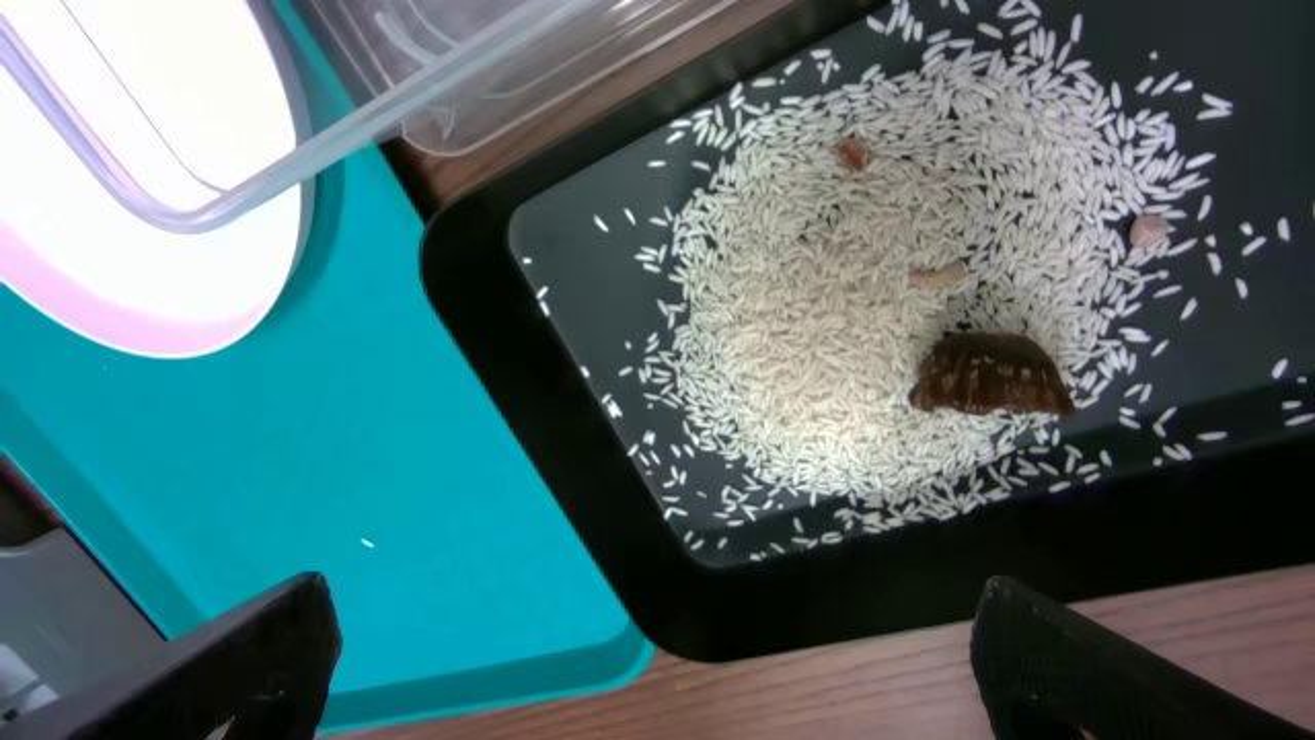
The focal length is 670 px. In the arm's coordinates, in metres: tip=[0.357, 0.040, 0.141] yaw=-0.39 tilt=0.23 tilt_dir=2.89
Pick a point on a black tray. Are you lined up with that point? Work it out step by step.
Black tray: pixel (1153, 531)
Going straight down, the gripper lands at: (751, 288)
Gap right in the image ≈ 0.132 m
Gap up in the image ≈ -0.064 m
Image right, in the arm's axes = (cos(yaw), sin(yaw)) = (cos(-0.39), sin(-0.39)) = (0.925, -0.380)
Image up, in the arm's axes = (-sin(yaw), cos(yaw)) = (0.380, 0.925)
Move = gap right · image right + gap up · image up = 0.132 · (0.925, -0.380) + (-0.064) · (0.380, 0.925) = (0.098, -0.109) m
Target = tip + move = (0.357, 0.040) + (0.098, -0.109) = (0.455, -0.069) m
Length of the move = √(0.098² + (-0.109)²) = 0.147 m
Lined up (within 0.02 m)? 0.147 ≥ 0.02, so no
